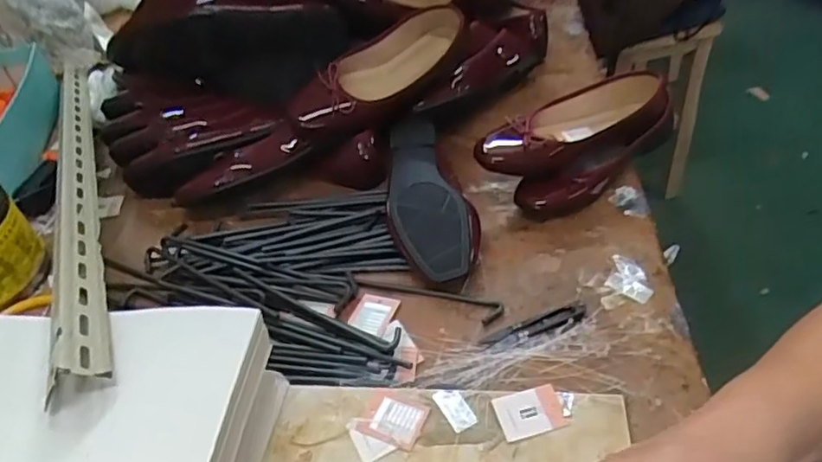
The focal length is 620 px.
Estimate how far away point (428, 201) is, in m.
0.63
